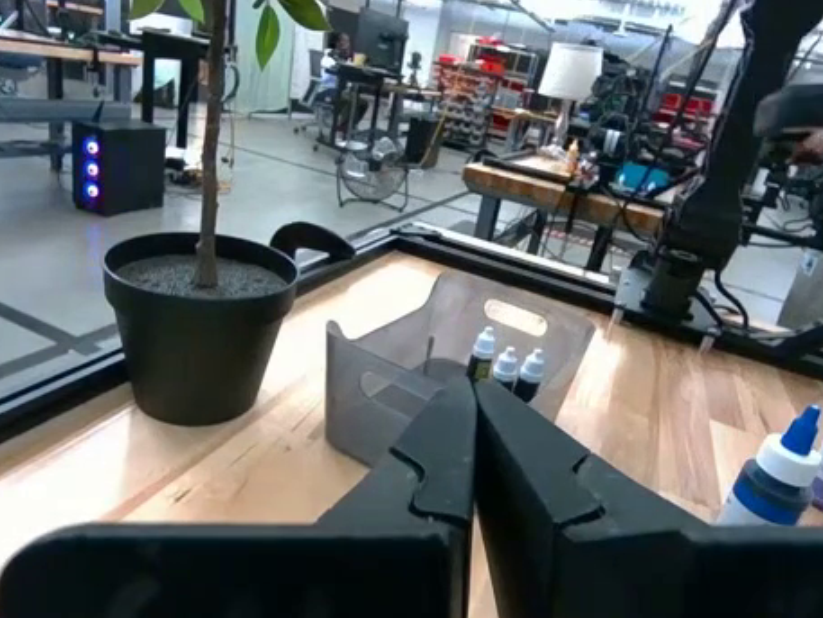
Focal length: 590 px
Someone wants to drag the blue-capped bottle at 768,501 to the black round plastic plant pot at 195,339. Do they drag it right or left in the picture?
left

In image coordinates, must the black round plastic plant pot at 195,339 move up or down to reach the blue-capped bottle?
down

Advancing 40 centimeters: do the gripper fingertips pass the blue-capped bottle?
yes

